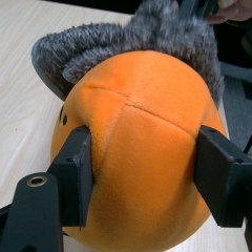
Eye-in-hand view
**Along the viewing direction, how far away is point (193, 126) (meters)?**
0.094 m from the camera.

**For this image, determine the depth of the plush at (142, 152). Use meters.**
The depth is 0.089 m.

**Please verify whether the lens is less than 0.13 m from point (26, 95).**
No

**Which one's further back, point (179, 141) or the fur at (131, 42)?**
The fur at (131, 42) is farther.

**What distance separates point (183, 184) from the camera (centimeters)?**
9.4 cm or so.

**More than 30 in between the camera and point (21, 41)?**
No

